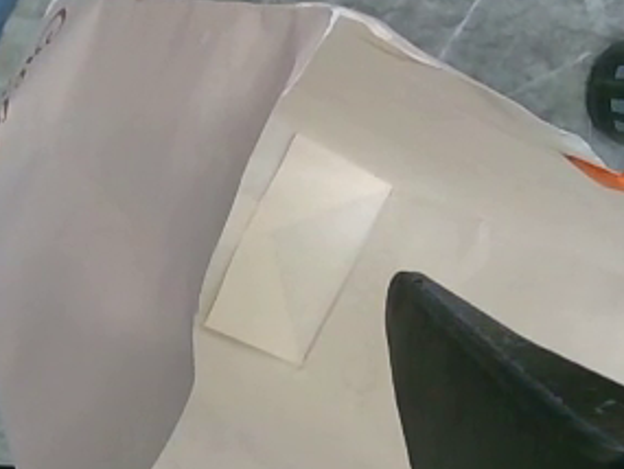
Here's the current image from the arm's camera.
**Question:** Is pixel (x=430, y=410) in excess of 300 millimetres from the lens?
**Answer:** No

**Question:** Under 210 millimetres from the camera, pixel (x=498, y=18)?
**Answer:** No

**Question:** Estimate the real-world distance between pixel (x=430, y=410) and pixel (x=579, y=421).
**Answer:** Roughly 40 millimetres

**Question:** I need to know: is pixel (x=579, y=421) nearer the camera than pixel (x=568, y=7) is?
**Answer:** Yes

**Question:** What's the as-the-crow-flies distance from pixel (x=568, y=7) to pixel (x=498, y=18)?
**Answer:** Roughly 50 millimetres

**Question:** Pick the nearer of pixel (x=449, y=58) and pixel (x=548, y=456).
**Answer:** Pixel (x=548, y=456)

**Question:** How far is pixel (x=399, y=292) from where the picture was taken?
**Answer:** Roughly 147 millimetres

